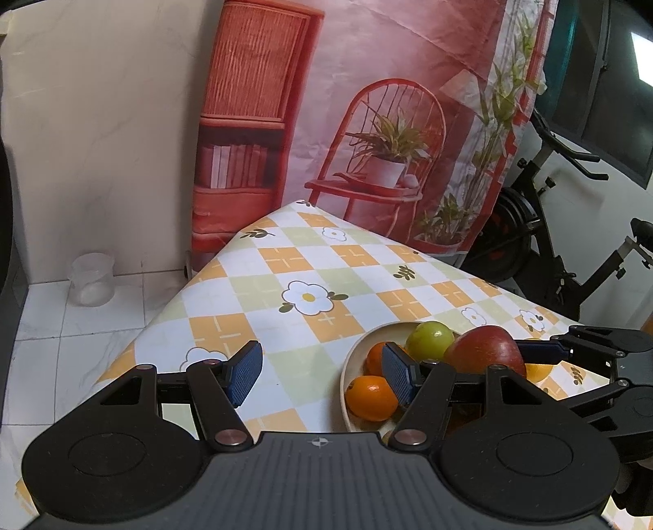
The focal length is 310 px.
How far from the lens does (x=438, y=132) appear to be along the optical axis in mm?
830

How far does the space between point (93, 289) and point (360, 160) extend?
913 mm

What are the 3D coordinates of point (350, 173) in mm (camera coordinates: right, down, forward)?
(81, -274, 792)

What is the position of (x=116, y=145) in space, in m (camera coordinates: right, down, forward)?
(-0.594, -0.379, 0.686)

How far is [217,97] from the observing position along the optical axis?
0.51 meters

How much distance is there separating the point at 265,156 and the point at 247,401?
56.9cm

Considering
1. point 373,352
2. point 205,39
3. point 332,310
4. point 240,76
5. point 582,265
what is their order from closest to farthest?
point 373,352
point 332,310
point 240,76
point 205,39
point 582,265

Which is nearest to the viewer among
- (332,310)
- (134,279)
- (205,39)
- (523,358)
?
(523,358)

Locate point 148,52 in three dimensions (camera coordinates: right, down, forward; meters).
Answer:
(-0.472, -0.612, 0.567)

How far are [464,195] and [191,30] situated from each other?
111.3 cm

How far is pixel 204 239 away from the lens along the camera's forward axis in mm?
701

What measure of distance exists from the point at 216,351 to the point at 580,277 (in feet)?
5.34

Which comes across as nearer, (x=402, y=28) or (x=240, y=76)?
(x=240, y=76)

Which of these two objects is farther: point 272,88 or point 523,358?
point 272,88

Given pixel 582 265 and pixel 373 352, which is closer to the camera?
pixel 373 352

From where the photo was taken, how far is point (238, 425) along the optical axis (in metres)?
0.07

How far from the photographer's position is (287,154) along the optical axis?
668 mm

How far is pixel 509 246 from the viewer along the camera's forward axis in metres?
1.23

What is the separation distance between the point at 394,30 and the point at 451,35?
0.721ft

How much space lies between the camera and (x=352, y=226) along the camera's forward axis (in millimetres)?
517

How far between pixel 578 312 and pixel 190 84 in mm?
1667

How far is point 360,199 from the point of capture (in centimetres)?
86.4

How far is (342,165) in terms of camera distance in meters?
0.77
